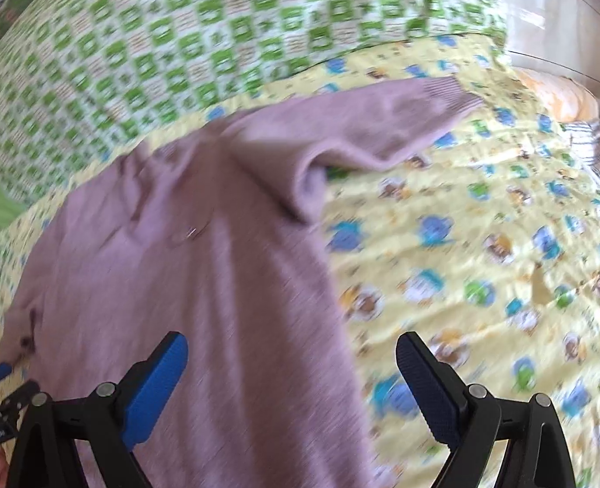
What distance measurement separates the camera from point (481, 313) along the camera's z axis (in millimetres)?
169

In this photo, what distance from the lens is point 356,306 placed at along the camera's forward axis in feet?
0.653

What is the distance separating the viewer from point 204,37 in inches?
12.14

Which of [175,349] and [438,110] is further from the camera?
[438,110]

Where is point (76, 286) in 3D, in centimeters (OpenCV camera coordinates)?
(-31.9, 5.6, 28.4)

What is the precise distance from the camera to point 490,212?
211mm

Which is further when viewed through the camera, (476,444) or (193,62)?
(193,62)

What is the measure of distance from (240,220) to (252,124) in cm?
12.3

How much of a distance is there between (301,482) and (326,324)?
11.2 cm

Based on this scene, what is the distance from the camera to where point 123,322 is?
0.816ft

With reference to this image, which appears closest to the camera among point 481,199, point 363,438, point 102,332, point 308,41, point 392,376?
point 363,438

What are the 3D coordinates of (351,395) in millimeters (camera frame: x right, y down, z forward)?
(34, 96, 150)

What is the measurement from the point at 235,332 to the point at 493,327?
8.10 inches

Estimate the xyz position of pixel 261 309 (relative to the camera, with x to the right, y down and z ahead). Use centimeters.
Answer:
(-3.0, 5.1, 20.4)

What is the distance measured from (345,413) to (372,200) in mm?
186

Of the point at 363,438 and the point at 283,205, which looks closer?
the point at 363,438

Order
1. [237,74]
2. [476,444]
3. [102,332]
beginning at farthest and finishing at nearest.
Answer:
[237,74]
[102,332]
[476,444]

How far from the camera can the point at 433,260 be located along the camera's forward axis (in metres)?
0.203

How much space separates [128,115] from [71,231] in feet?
0.744

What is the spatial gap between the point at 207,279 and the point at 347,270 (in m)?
0.130

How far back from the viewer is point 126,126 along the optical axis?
388 mm

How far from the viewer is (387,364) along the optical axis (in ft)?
0.550

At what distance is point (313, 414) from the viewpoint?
146mm
